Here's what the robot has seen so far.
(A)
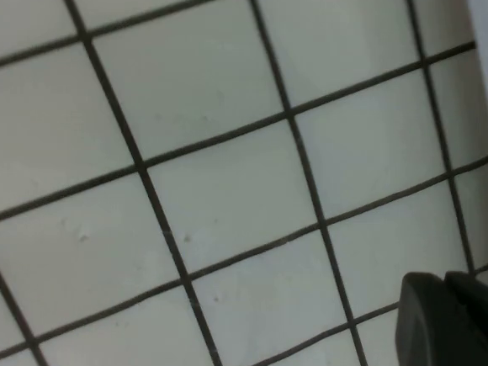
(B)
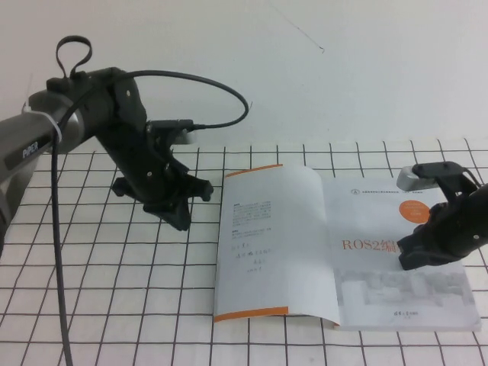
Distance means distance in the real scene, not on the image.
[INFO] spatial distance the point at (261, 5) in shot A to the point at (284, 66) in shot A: 21 millimeters.
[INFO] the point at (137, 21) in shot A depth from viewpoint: 161 millimeters.
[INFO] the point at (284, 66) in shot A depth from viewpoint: 175 millimeters.
